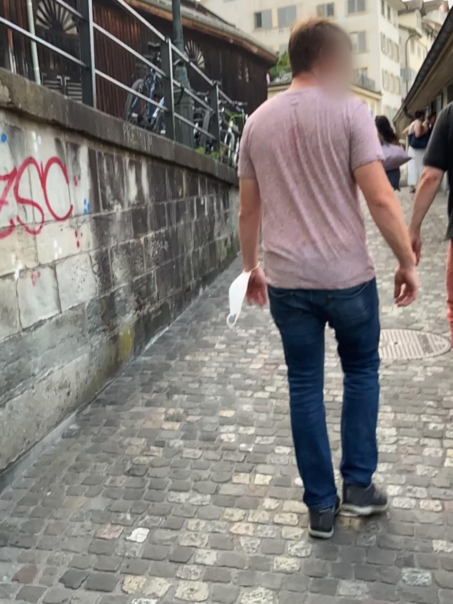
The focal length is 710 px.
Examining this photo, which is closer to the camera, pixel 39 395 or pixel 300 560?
pixel 300 560

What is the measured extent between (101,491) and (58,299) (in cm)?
111

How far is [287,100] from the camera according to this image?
8.13 feet

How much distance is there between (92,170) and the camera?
427 cm

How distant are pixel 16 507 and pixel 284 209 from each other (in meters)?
1.66

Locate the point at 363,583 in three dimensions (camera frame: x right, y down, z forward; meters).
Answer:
(0.45, 0.94, 2.41)

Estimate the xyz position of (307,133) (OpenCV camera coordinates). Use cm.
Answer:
(28, -58, 242)

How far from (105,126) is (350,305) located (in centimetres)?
240

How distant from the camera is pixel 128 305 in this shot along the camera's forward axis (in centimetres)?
482

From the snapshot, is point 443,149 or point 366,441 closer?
point 366,441

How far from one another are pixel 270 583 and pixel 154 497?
75 centimetres

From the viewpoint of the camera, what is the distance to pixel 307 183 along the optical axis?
2.45m

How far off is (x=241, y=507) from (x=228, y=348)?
212 centimetres

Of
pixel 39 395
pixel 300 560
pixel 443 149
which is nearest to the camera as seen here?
pixel 300 560

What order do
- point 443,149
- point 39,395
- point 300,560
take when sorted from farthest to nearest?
point 39,395 > point 443,149 > point 300,560

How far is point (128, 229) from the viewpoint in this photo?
486 cm

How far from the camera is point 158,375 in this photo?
451 centimetres

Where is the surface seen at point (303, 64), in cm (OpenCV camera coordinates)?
(27, -84, 250)

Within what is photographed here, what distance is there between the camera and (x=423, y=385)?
4138mm

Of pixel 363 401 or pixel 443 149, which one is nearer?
pixel 363 401

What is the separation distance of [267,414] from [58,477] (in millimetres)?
1196

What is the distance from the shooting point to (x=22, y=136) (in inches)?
132

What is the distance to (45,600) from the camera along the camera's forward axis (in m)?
2.36
